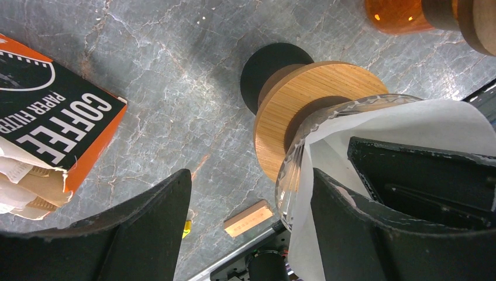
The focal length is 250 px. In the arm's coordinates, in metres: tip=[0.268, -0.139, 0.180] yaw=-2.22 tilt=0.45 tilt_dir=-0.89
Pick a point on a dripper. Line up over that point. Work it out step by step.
Dripper: at (318, 96)
Where the gripper would land: (233, 95)
Gap right in the image ≈ 0.048 m
Gap up in the image ≈ 0.038 m
Image right, in the arm's axes = (cos(yaw), sin(yaw)) = (cos(-2.22), sin(-2.22)) = (-0.605, -0.797)
Image up, in the arm's axes = (-sin(yaw), cos(yaw)) = (0.797, -0.605)
Move = gap right × image right + gap up × image up = 0.048 × (-0.605, -0.797) + 0.038 × (0.797, -0.605) = (0.001, -0.061) m
Goal = tip + move = (0.268, -0.139) + (0.001, -0.061) = (0.269, -0.200) m
Length of the move = √(0.001² + (-0.061)²) = 0.061 m
Lined up before moving (within 0.02 m)? 0.061 ≥ 0.02, so no
